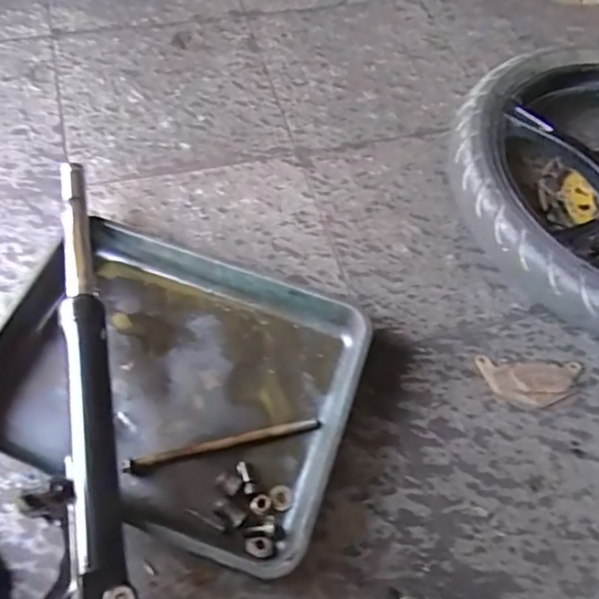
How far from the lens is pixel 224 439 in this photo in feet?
1.820

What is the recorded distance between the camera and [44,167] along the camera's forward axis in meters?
0.707

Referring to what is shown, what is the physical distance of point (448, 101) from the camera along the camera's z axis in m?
0.831

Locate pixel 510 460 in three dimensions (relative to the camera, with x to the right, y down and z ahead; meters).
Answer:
(0.212, 0.162, 0.588)

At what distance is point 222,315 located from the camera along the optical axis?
627 mm

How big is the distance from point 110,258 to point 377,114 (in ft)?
1.386

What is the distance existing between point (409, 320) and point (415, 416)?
11.2 centimetres

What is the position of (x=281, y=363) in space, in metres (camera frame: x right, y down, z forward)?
(-0.019, 0.068, 0.605)

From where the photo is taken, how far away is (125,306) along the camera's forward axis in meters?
0.622

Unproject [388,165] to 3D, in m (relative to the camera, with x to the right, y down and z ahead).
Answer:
(0.117, -0.177, 0.764)

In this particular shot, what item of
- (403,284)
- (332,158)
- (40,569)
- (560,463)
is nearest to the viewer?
(40,569)

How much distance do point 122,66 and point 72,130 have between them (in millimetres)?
141

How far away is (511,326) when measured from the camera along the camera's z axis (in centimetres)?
66.6

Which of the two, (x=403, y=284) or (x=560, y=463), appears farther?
(x=403, y=284)

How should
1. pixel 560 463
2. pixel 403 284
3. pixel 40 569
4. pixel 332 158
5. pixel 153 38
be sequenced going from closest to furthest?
pixel 40 569, pixel 560 463, pixel 403 284, pixel 332 158, pixel 153 38

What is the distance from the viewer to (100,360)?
55.0 cm

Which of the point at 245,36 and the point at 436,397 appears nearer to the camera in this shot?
the point at 436,397

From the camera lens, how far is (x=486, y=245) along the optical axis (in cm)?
71.0

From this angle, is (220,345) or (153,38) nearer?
(220,345)

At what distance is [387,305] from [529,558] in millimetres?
286

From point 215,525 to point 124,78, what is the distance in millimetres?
616

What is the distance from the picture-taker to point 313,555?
53.1cm

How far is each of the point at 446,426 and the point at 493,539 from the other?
11.1 centimetres
